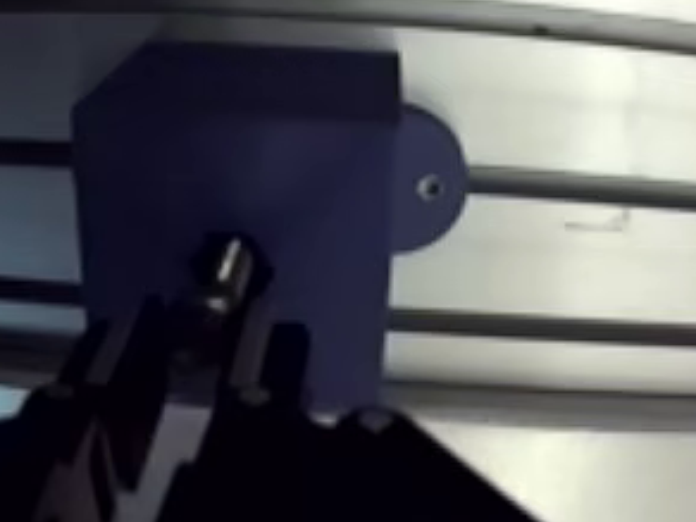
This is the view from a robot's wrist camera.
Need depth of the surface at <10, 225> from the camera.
28.8 cm.
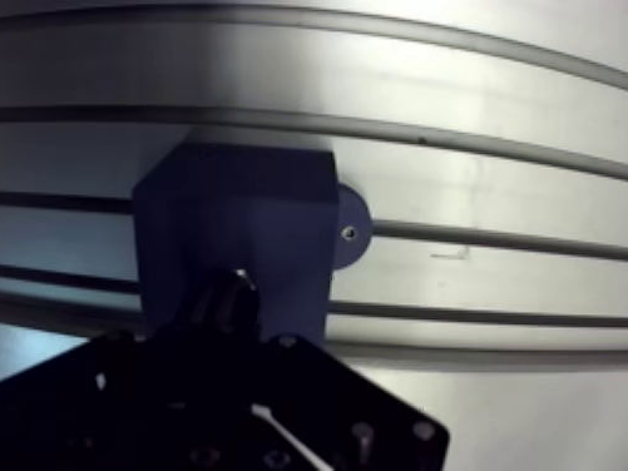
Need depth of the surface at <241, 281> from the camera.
17.0 cm.
